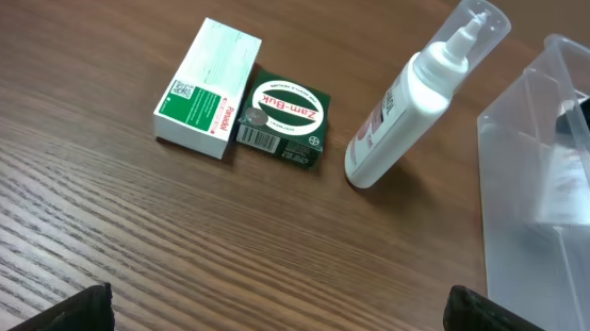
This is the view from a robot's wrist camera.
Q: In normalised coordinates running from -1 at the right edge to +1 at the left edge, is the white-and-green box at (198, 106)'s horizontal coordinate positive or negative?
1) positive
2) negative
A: 1
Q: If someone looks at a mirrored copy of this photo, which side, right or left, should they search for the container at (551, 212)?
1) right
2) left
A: 2
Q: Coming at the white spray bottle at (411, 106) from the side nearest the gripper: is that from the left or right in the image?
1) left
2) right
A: 1
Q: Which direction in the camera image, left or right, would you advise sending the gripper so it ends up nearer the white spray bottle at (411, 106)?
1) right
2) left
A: 1
